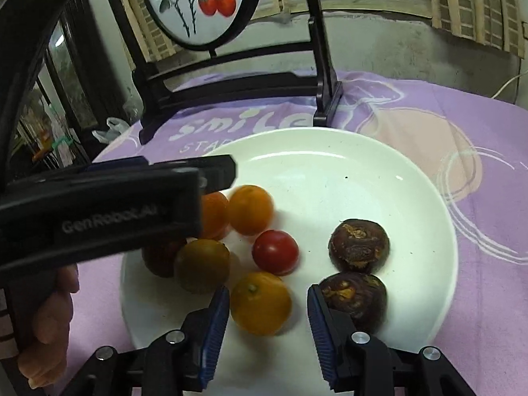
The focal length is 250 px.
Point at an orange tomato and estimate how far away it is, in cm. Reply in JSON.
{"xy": [251, 210], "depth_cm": 16.8}
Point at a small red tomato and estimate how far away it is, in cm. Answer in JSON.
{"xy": [275, 249], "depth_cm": 15.7}
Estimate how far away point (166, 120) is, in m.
0.443
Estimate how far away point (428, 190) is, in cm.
15.6
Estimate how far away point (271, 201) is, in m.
0.177
